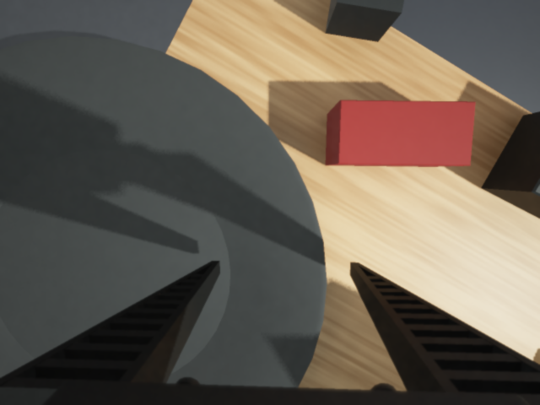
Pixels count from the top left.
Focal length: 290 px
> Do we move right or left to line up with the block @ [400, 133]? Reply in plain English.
Compared with the jaws, the block @ [400, 133] is off to the right.
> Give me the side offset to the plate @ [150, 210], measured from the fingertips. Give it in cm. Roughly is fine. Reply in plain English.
Seen from the wrist camera, the plate @ [150, 210] is offset from the fingertips by 7 cm to the left.
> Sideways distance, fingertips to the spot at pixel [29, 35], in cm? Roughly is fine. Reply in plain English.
Lining my fingers up with the spot at pixel [29, 35] takes a sideways move of 13 cm to the left.
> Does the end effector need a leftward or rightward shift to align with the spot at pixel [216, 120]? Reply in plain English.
Relative to the gripper, the spot at pixel [216, 120] is on the left.
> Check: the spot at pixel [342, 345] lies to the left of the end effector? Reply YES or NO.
NO
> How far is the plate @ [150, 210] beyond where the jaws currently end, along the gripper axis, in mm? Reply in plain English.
The along-axis distance from the fingertips to the plate @ [150, 210] works out to 13 mm.
